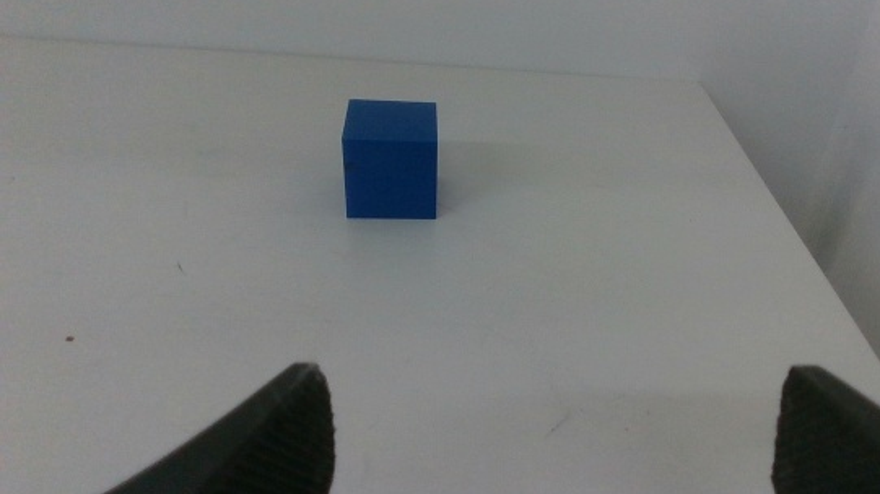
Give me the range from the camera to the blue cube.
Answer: Roughly 41 cm.
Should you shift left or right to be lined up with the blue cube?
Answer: Left.
